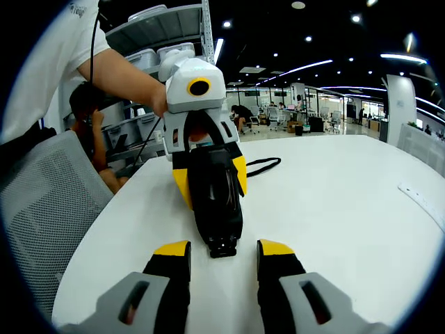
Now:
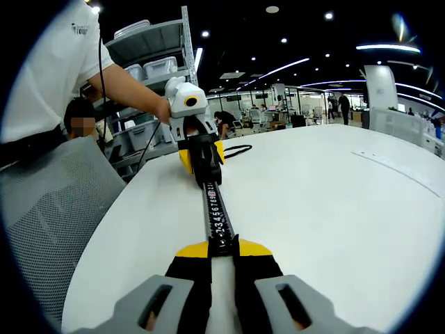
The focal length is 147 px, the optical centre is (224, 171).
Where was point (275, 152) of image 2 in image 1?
[313, 175]
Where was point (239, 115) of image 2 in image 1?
[256, 111]
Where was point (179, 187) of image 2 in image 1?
[173, 226]
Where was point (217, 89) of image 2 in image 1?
[236, 83]
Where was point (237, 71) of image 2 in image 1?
[258, 66]
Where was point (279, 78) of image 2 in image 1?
[300, 77]
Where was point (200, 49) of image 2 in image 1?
[221, 40]
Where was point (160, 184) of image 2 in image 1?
[149, 208]
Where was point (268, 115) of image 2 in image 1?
[286, 114]
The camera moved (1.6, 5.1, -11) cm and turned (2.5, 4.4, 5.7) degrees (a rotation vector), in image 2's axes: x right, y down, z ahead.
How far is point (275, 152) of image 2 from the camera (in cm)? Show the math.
Match in image 1: (313, 175)
Lens distortion: too large to triangulate
Depth ~ 36.1 cm
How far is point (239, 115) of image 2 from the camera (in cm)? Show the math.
Match in image 1: (256, 111)
Lens distortion: too large to triangulate
Depth ~ 519.5 cm
